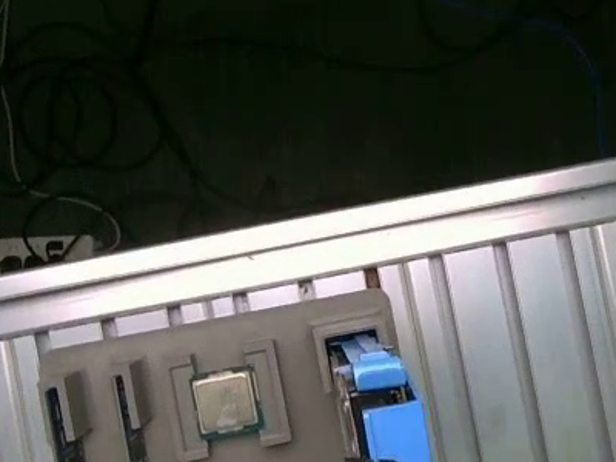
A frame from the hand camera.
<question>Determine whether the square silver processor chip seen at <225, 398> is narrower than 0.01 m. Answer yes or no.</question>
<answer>no</answer>
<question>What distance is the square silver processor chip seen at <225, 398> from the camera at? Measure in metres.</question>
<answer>0.341</answer>
